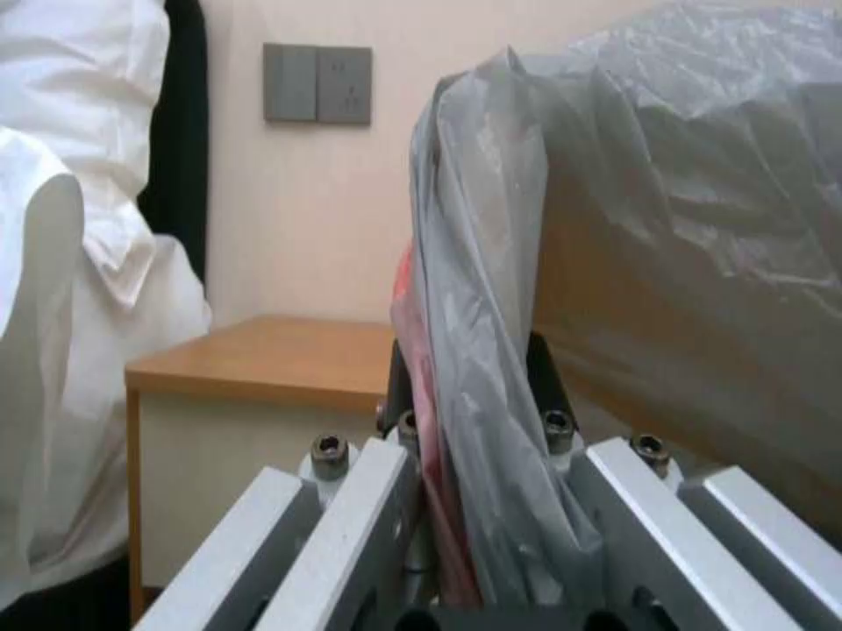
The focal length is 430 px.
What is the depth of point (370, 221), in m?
0.694
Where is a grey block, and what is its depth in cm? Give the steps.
Location: (288, 64)
Edges: (263, 82), (316, 82)
Apparent size = 316 − 263 = 53 px
True size ≈ 8.4 cm
Depth = focal length × true size / apparent size = 430 × 8.4 / 53 = 68.2 cm
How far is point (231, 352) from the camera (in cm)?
45.2
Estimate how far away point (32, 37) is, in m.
0.458
